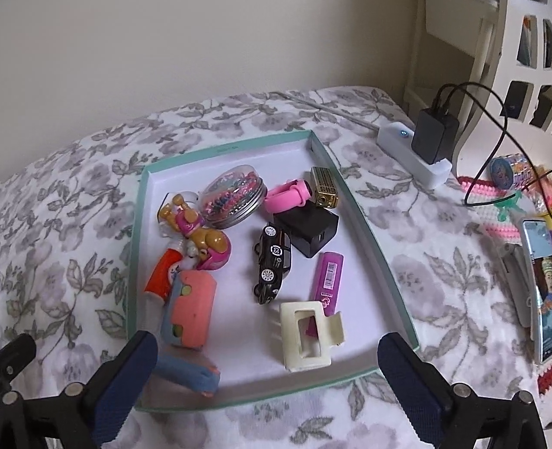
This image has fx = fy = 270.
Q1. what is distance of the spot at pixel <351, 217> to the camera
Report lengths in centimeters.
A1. 27.7 centimeters.

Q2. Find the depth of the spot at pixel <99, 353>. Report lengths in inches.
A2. 8.0 inches.

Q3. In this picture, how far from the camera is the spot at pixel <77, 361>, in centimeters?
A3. 19.4 centimeters.

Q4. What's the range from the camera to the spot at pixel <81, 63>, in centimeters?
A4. 37.3 centimeters.

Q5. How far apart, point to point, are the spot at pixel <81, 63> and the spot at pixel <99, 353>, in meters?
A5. 0.561 meters.

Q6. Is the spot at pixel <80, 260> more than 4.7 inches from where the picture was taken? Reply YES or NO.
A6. YES.

